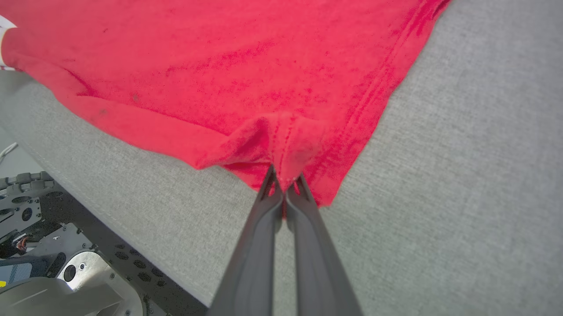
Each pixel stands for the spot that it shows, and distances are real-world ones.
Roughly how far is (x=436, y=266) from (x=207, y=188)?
0.143m

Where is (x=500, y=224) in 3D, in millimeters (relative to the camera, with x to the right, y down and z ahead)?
(124, 39, 114)

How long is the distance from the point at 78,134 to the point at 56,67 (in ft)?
0.215

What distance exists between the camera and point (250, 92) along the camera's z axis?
0.462 ft

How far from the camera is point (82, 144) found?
166 mm

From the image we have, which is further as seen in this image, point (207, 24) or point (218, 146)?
point (207, 24)

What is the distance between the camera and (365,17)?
150 millimetres

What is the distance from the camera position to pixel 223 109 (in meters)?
0.142

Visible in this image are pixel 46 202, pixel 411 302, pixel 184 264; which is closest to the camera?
pixel 411 302

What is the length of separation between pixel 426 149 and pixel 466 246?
5.8 cm

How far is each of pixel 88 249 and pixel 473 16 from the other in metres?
0.581

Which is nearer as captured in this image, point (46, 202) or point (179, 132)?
point (179, 132)

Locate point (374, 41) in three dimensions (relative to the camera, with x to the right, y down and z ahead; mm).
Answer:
(65, -78, 145)

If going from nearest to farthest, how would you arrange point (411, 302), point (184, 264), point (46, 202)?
1. point (411, 302)
2. point (184, 264)
3. point (46, 202)

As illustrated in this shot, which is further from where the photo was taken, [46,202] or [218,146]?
[46,202]

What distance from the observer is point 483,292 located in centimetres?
10.9

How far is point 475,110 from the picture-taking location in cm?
12.9

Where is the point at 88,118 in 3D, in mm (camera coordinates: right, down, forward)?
(-143, -27, 156)

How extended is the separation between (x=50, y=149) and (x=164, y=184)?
118 millimetres

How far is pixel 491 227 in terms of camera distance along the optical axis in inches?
4.50

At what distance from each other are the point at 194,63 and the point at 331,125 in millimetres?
107

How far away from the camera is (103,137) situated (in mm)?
163

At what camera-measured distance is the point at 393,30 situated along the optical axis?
14.5 centimetres
